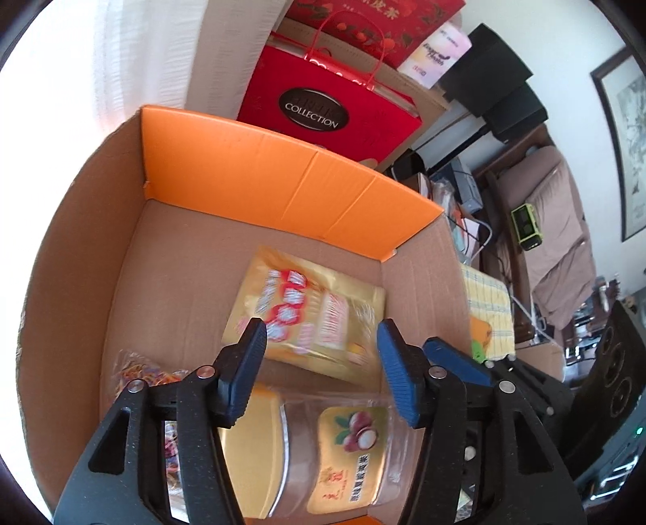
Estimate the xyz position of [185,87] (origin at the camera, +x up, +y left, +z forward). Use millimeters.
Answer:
(109, 85, 112)

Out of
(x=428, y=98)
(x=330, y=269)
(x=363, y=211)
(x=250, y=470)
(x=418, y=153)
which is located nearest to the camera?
(x=250, y=470)

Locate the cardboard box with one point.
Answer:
(101, 283)

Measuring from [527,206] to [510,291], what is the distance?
1.034 ft

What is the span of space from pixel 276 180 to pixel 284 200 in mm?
22

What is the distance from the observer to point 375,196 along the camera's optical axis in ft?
0.577

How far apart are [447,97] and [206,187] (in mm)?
661

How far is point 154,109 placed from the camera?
10.2cm

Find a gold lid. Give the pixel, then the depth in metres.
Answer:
(253,456), 0.094 metres

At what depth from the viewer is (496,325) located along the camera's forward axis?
0.354m

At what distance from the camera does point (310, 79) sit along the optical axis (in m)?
0.291

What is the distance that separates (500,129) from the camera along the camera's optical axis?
545 millimetres

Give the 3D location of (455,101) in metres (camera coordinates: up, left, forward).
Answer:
(0.547, -0.461, 0.635)

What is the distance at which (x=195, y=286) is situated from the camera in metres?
0.171

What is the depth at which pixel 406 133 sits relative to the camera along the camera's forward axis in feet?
1.214

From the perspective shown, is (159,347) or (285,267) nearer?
(159,347)

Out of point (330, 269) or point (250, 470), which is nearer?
point (250, 470)

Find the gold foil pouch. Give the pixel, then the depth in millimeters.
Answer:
[311,319], 201 millimeters

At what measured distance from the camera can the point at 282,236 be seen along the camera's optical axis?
21.7 cm

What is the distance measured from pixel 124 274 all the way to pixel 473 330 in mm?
381
